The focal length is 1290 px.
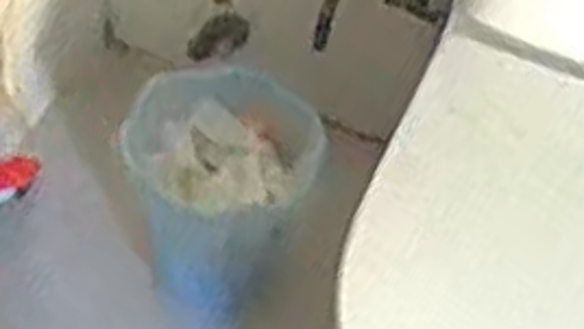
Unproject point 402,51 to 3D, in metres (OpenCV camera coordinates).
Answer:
(0.138, -0.142, 1.622)

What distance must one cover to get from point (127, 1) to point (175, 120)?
27.8cm

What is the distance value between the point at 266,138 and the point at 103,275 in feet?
1.051

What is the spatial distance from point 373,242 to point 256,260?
369 mm

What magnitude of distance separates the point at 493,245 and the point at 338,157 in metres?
0.419

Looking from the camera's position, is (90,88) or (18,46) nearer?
(18,46)

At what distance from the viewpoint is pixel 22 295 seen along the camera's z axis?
1639mm

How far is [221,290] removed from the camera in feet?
4.894

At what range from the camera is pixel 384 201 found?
114.8 centimetres

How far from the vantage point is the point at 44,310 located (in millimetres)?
1644

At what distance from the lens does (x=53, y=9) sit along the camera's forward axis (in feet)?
5.546

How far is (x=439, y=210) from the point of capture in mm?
1144

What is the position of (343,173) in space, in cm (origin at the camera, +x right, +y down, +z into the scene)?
(6.0, 1.0, 152.8)

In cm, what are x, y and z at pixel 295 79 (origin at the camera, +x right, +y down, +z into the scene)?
(0.4, -11.3, 170.7)

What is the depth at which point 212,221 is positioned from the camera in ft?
4.770

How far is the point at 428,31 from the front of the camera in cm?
157.1

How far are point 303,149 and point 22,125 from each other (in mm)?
340

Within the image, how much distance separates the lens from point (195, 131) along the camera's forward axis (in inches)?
59.59

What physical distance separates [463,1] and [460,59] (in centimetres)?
30.1
